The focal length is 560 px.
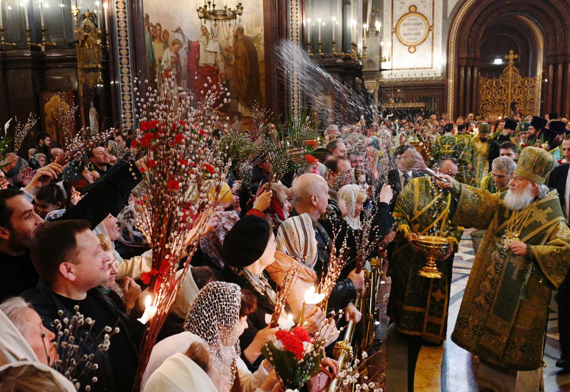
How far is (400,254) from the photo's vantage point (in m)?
5.24

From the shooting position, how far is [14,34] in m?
10.8

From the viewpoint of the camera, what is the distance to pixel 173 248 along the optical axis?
184cm

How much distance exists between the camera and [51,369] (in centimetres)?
117

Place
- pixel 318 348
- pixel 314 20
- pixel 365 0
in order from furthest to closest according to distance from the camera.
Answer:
pixel 365 0
pixel 314 20
pixel 318 348

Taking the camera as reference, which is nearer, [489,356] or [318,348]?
[318,348]

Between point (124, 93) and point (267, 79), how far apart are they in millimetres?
3438

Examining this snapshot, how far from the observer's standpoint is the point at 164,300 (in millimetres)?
1784

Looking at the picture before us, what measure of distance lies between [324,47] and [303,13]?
900 millimetres

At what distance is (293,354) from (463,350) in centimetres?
363

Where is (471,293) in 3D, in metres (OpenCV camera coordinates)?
(1.43, 0.75, 4.34)

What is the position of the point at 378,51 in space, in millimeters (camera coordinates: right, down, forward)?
(3573, -5550, 22107)

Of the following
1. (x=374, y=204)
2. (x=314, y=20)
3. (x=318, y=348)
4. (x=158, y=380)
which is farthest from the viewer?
(x=314, y=20)

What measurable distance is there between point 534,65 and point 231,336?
31.1 meters

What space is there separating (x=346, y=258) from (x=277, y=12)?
9.95m

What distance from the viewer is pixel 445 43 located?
2260 cm

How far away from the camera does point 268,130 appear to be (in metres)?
8.46

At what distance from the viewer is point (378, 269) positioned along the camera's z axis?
4865 millimetres

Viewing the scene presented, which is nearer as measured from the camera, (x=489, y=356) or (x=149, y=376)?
(x=149, y=376)

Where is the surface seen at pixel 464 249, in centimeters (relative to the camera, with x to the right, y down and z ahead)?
(303, 91, 961)

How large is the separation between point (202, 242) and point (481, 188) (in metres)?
2.43

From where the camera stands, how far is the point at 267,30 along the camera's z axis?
42.8 feet

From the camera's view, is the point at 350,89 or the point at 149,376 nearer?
the point at 149,376
